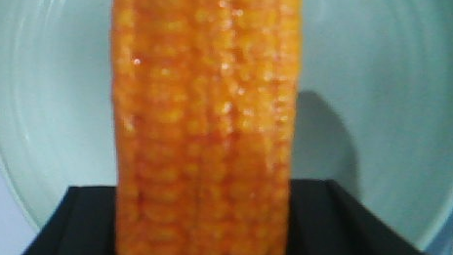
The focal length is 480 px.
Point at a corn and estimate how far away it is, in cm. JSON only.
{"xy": [207, 3], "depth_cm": 8.5}
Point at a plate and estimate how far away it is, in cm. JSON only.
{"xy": [391, 78], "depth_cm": 18.0}
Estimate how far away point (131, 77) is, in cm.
8.7
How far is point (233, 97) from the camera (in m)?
0.086
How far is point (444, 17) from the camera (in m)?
0.161
